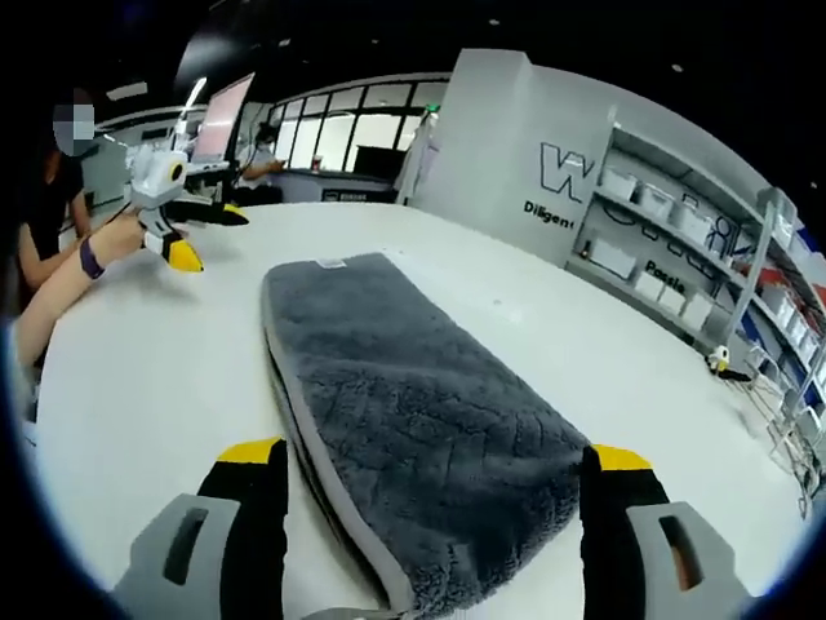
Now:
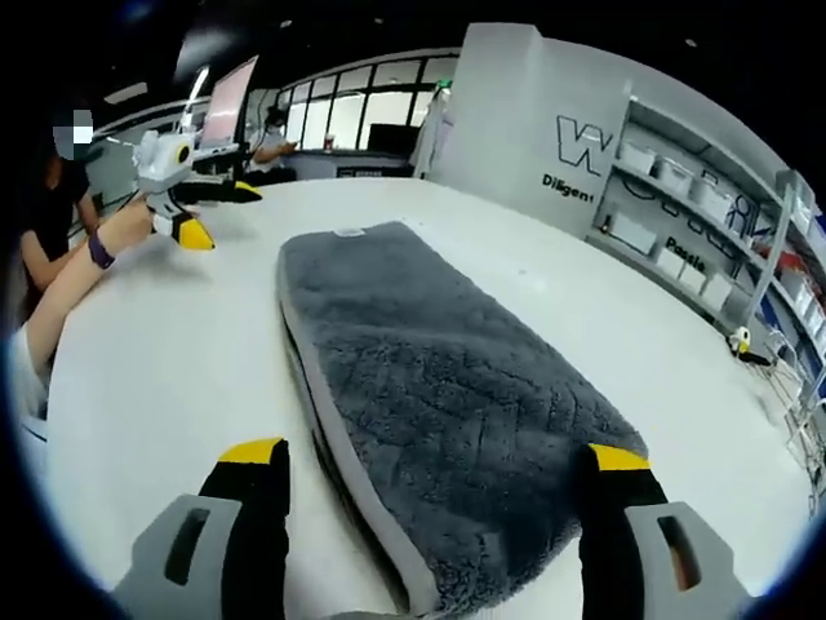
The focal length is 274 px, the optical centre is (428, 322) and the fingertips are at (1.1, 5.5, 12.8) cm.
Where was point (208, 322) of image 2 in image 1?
[196, 342]
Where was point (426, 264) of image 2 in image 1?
[405, 297]
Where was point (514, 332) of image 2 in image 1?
[485, 365]
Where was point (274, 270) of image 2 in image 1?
[258, 294]
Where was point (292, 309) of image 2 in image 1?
[276, 338]
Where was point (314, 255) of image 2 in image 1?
[296, 285]
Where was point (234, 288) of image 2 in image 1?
[220, 309]
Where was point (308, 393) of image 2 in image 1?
[293, 421]
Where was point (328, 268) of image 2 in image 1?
[310, 299]
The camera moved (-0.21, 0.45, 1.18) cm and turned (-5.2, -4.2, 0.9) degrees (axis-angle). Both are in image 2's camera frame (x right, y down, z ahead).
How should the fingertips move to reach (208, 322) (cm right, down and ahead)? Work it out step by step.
Same point in image 1: (196, 342)
Lens distortion: too large to triangulate
Depth ≈ 17.4 cm
Right of the camera ≈ -18.4 cm
Down from the camera ≈ 0.0 cm
Offset = (right, down, depth) − fingertips = (-18.4, 0.0, 17.4) − (1.1, 5.5, 12.8) = (-19.5, -5.5, 4.6) cm
Between the fingers? no
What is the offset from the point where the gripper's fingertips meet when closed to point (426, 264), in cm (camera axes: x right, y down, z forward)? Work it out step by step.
Same point in image 1: (405, 297)
Lens distortion: small
Corrected for the turn = (405, 297) rotated by (5.2, 4.2, -0.9) degrees = (424, 272)
Parallax in y = 272 − 264 = 8 px, too small to triangulate
Depth ≈ 26.1 cm
Right of the camera ≈ -0.2 cm
Down from the camera ≈ -5.7 cm
Offset = (right, down, depth) − fingertips = (-0.2, -5.7, 26.1) − (1.1, 5.5, 12.8) = (-1.3, -11.2, 13.3) cm
Between the fingers? no
